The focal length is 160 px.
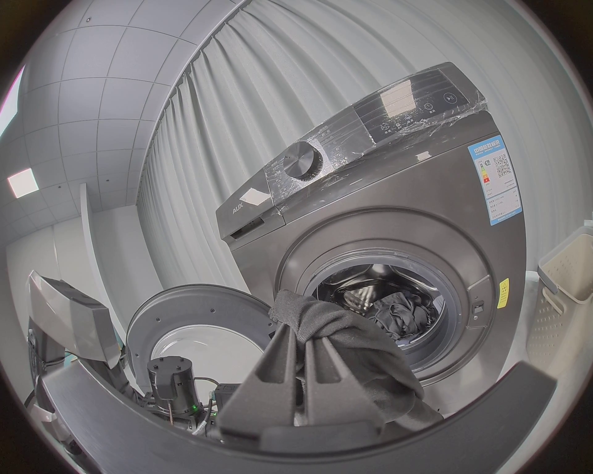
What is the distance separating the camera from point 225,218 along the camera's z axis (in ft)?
1.259

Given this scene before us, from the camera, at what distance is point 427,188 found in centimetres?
17.2

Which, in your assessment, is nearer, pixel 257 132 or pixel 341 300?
pixel 341 300

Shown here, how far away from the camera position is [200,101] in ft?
3.399

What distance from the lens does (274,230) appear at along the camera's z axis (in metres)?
0.319

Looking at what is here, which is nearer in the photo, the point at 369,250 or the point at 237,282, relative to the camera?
the point at 369,250

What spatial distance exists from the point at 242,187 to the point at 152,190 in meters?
2.834

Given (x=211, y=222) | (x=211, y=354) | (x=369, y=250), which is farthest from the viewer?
(x=211, y=222)

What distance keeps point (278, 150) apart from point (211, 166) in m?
0.635

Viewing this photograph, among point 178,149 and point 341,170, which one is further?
point 178,149

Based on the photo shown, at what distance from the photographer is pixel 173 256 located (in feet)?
6.407

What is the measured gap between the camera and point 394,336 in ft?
1.094

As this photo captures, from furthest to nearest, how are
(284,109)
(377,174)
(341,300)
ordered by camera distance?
1. (284,109)
2. (341,300)
3. (377,174)

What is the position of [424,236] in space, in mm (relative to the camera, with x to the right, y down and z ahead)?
(184, 0, 195)

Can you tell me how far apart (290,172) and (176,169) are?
1844 millimetres

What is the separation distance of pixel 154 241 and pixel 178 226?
1.544m

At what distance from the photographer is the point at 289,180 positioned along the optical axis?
26.6 centimetres

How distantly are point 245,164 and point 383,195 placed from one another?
0.967 metres

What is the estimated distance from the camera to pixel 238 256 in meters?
0.406

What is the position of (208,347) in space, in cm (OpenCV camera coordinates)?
(-19.8, 24.5, 28.1)

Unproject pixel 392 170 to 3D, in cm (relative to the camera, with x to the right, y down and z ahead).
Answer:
(12.8, -8.9, 18.7)

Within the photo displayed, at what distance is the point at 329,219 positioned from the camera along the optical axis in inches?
10.18

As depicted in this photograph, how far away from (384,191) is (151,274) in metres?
4.323
